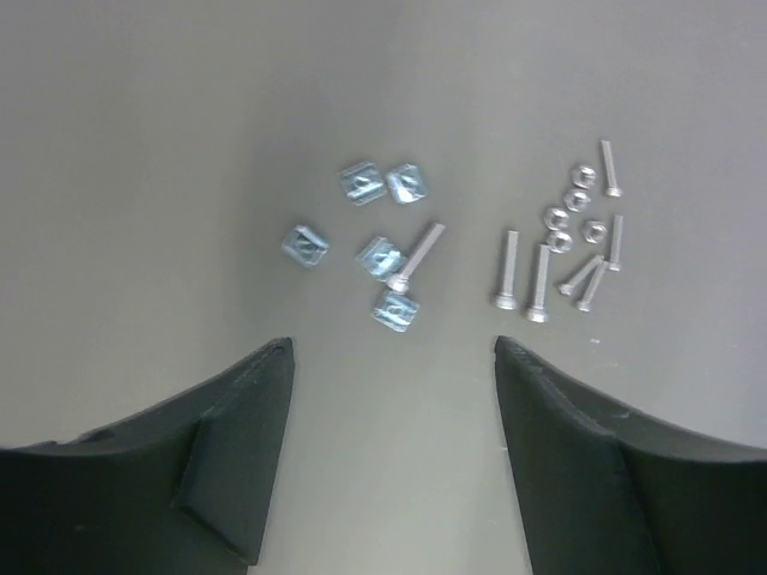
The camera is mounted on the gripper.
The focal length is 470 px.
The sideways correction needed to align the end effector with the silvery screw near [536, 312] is ninety-one millimetres to the right.
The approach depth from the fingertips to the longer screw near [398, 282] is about one hundred one millimetres.
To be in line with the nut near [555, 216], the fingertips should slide one hundred one millimetres to the right.
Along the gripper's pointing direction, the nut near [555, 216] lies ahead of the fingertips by one hundred forty-two millimetres.
